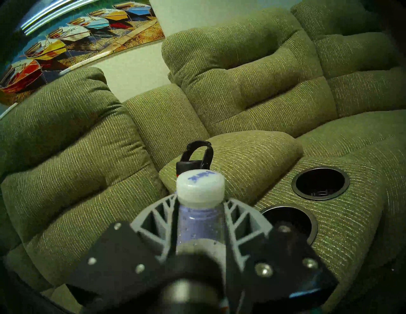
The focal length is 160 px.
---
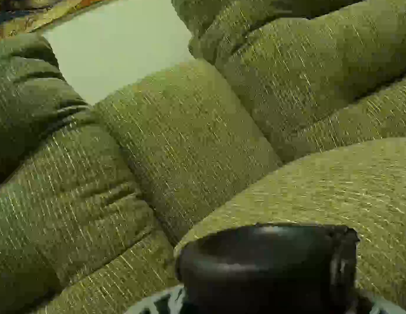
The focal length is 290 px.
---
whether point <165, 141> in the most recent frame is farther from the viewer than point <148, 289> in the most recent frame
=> yes
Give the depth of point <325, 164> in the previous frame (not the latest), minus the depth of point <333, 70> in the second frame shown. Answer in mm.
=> -227
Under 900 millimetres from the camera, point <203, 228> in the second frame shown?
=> yes
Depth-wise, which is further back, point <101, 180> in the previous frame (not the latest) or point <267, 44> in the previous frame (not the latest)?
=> point <267, 44> in the previous frame (not the latest)
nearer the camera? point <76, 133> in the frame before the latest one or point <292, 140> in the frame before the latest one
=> point <292, 140> in the frame before the latest one
